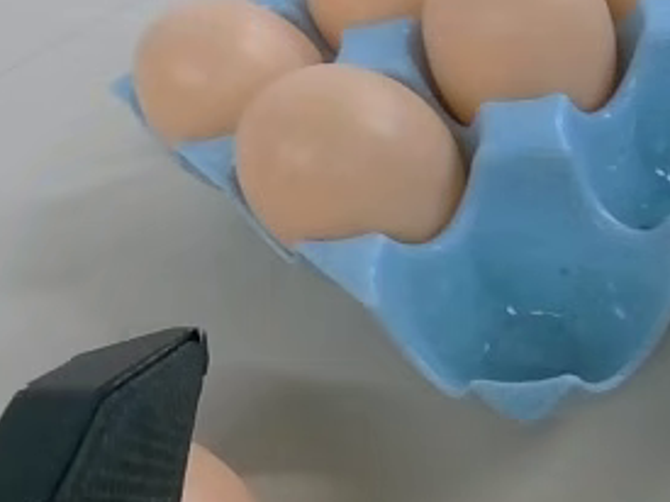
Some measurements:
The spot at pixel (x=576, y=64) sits 0.187 m from the camera.
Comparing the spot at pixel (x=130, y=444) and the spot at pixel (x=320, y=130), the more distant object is the spot at pixel (x=320, y=130).
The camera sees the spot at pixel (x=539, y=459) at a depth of 0.163 m.
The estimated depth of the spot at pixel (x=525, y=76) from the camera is 0.186 m.
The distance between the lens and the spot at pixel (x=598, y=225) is 0.166 m.
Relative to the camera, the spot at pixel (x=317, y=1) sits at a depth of 0.220 m.
